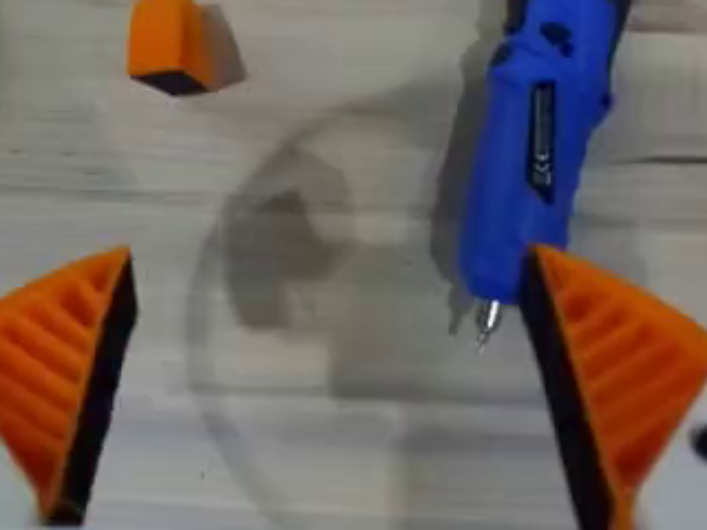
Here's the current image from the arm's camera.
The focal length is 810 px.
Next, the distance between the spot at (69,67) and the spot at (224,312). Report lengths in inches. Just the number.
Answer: 5.4
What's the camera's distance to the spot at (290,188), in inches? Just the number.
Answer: 15.0
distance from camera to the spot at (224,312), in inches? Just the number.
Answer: 15.2
